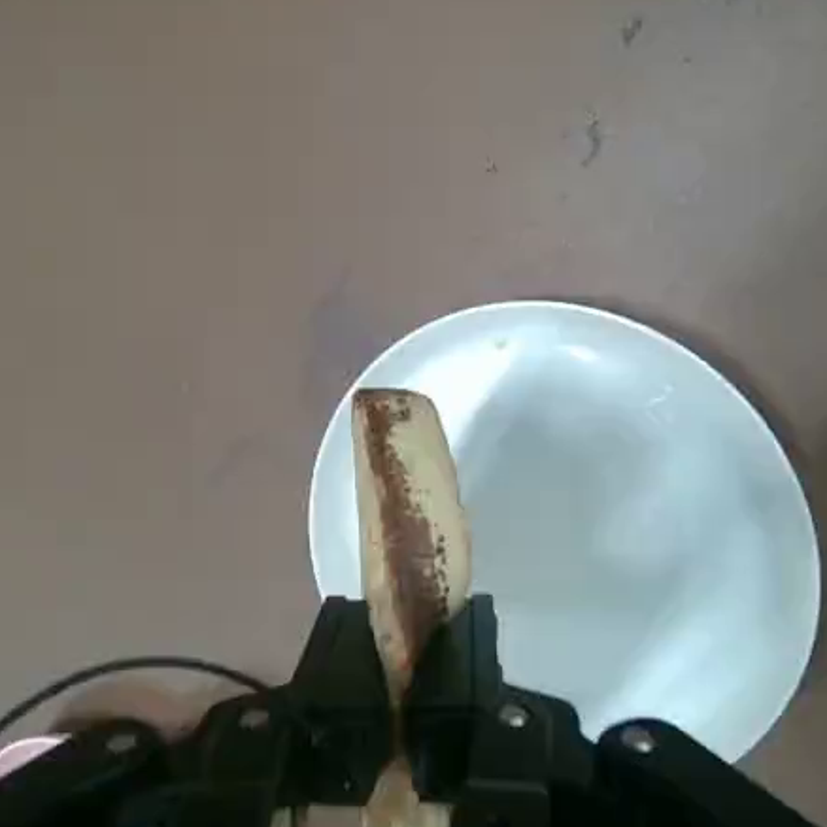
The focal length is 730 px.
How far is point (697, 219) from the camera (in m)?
0.235
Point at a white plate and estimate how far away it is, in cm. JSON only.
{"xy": [644, 529], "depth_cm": 25.3}
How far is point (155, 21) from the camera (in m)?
0.305
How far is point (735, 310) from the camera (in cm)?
23.5
